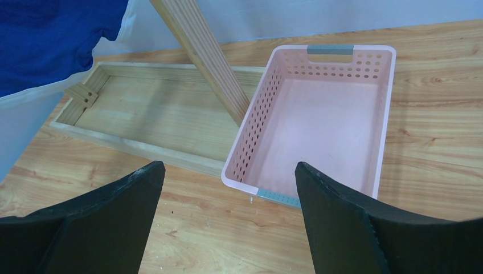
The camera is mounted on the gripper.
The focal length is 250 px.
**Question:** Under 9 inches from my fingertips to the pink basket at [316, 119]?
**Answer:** No

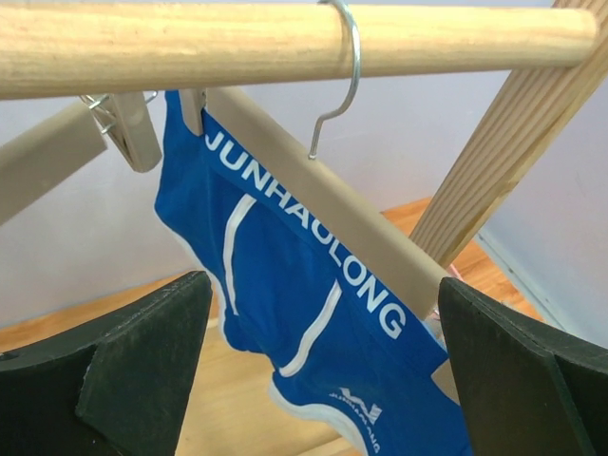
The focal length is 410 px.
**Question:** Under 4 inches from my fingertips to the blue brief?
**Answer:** No

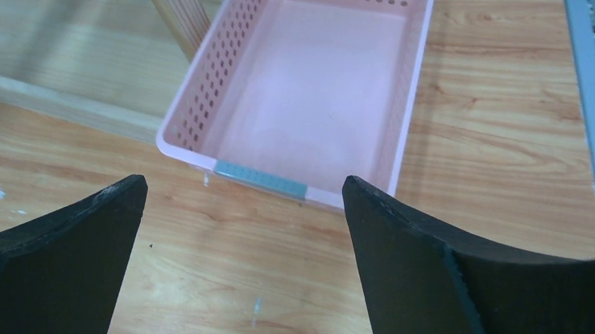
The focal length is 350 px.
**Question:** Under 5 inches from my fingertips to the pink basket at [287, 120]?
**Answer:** No

